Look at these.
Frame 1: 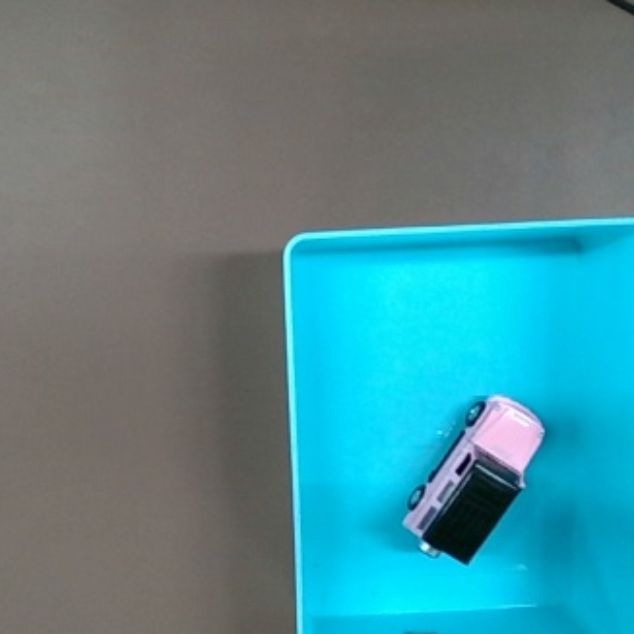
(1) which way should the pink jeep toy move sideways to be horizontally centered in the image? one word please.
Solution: Left.
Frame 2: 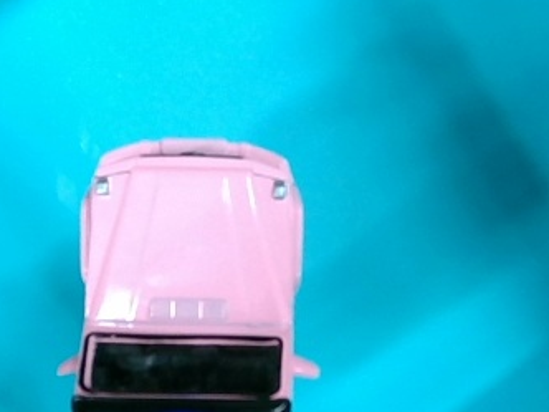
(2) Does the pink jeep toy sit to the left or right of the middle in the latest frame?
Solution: Left.
